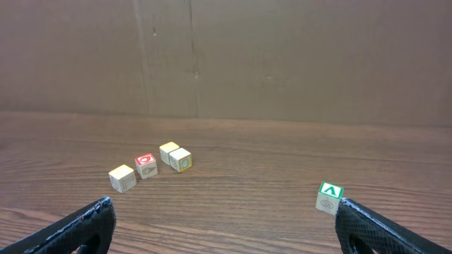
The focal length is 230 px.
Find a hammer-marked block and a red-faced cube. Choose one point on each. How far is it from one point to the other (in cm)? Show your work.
Hammer-marked block: at (123, 179), depth: about 37.0 cm
Red-faced cube: at (145, 161), depth: about 40.5 cm
Offset in the image plane: about 3.3 cm
Depth offset = 40.5 - 37.0 = 3.5 cm
Total distance = sqrt(offset in the image plane^2 + depth offset^2) = sqrt(3.3^2 + 3.5^2) = 4.8 cm
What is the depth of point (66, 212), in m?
0.34
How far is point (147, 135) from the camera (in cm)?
56.0
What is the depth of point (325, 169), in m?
0.41
